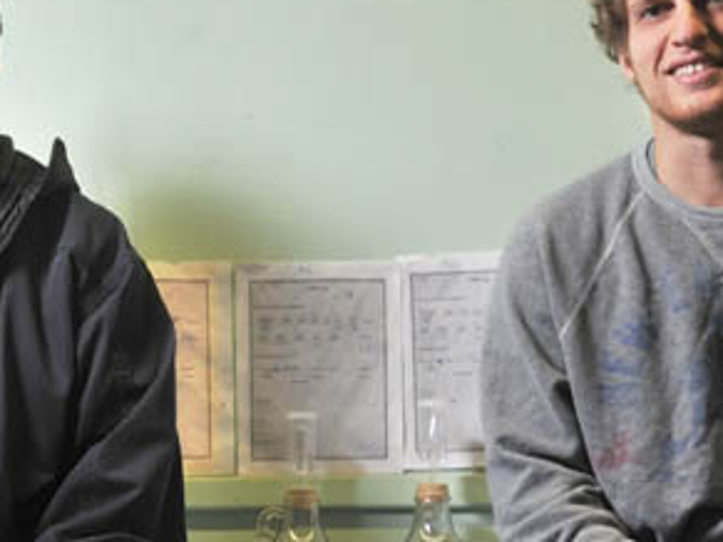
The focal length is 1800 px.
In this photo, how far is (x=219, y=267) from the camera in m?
2.25

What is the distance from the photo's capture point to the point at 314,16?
2271 millimetres

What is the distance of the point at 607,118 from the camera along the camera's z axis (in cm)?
225

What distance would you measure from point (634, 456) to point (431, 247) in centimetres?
53

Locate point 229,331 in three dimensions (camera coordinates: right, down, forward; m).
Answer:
(-0.16, 0.08, 2.25)

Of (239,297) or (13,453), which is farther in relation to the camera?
(239,297)

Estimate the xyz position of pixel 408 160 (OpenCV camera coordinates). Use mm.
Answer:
(59, -137, 2259)

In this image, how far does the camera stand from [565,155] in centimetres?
225

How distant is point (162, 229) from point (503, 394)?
0.58m

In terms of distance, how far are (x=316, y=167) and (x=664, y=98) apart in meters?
0.55

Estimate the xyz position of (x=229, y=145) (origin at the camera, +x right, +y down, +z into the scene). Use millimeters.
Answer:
(-164, -156, 2268)

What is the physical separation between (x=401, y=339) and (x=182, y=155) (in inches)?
14.0

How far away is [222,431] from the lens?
7.35 ft

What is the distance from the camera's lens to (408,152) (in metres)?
2.26

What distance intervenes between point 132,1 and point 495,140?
48 centimetres

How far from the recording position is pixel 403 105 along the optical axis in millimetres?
2264

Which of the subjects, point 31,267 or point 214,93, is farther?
point 214,93

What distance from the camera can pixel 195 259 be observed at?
226cm

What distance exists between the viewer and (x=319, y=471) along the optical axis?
2.23 metres

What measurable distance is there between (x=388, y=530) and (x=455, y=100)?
54 cm

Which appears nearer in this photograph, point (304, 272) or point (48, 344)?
point (48, 344)
